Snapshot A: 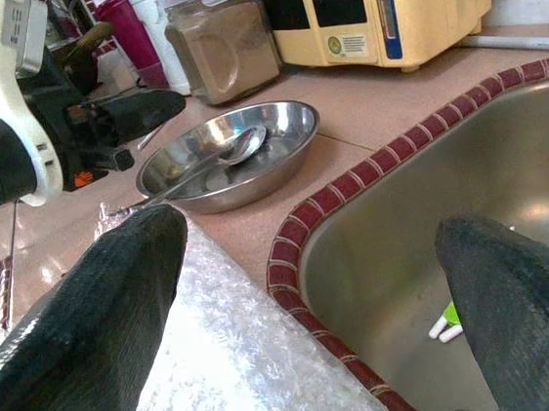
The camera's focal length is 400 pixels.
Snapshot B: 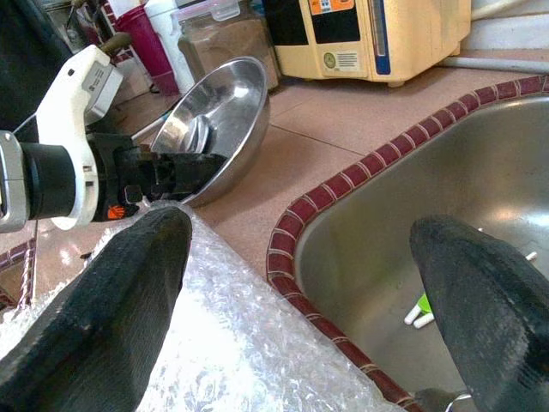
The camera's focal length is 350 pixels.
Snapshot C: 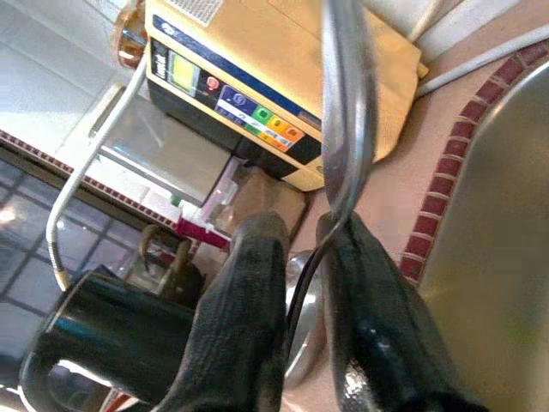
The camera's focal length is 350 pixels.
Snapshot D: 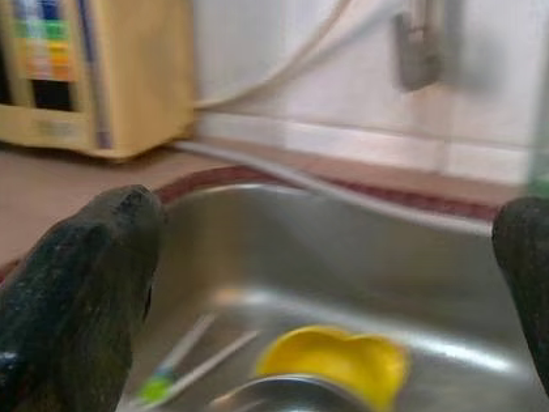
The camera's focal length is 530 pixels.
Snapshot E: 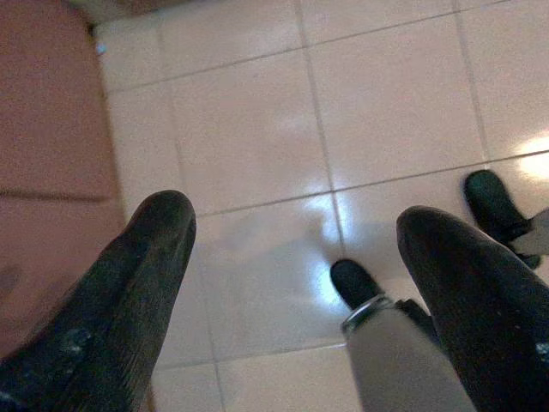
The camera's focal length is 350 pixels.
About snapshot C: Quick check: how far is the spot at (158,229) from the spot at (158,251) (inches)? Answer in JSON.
{"answer_in": 2.3}
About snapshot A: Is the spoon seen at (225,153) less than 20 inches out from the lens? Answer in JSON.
{"answer": true}
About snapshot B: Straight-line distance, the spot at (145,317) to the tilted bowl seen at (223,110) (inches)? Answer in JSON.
{"answer_in": 12.5}
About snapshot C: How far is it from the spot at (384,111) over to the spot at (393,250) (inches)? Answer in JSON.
{"answer_in": 5.6}
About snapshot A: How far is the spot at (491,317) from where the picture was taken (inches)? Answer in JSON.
{"answer_in": 3.0}
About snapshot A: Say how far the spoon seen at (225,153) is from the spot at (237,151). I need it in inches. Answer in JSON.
{"answer_in": 0.7}
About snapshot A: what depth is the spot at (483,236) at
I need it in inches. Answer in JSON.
{"answer_in": 3.2}
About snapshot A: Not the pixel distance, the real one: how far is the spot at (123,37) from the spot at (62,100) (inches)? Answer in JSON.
{"answer_in": 21.2}
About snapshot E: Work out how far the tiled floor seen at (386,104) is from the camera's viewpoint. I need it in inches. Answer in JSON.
{"answer_in": 25.3}
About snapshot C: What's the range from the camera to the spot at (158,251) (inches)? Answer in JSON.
{"answer_in": 29.4}
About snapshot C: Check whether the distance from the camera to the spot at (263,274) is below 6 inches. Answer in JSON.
{"answer": true}
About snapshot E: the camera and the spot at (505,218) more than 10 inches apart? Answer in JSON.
{"answer": true}
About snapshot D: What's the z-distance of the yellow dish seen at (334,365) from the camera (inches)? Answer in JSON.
{"answer_in": 17.5}
